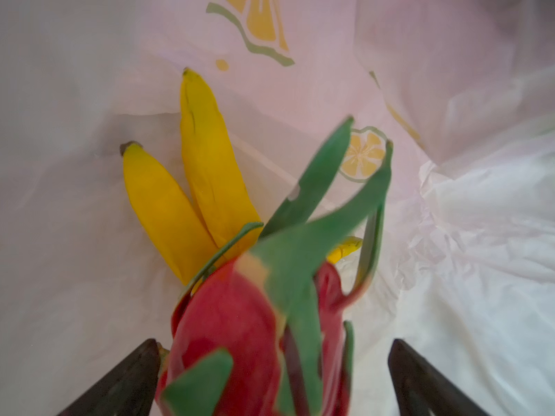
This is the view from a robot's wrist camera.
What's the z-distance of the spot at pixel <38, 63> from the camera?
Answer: About 7.3 inches.
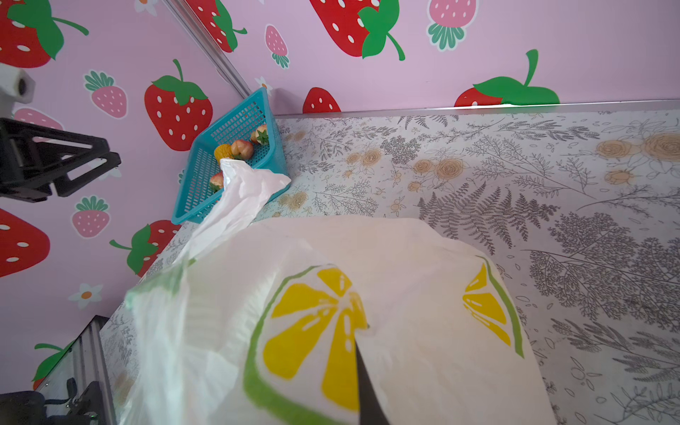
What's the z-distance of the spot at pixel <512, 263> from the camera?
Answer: About 10.4 inches.
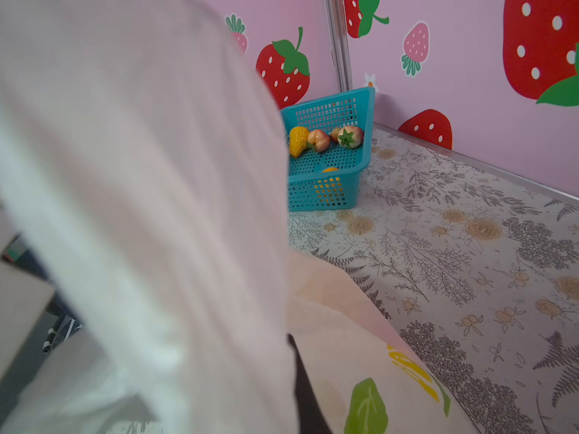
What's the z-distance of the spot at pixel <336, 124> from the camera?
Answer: About 27.0 inches.
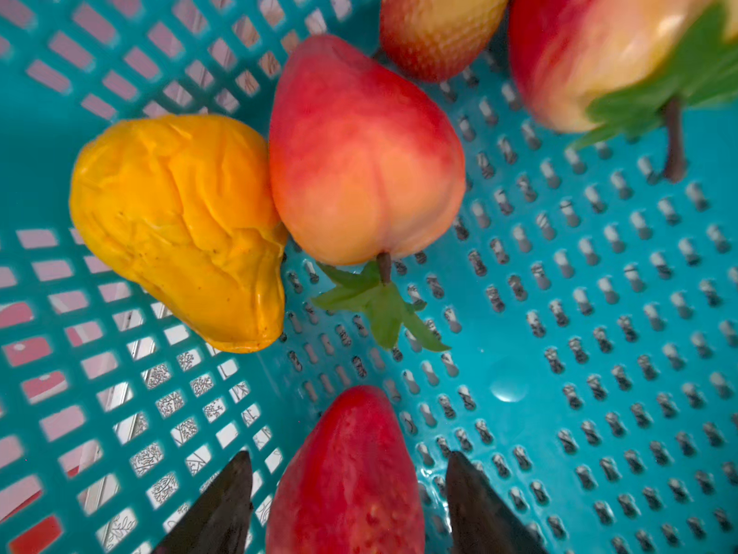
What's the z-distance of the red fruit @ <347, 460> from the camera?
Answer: About 4.0 inches.
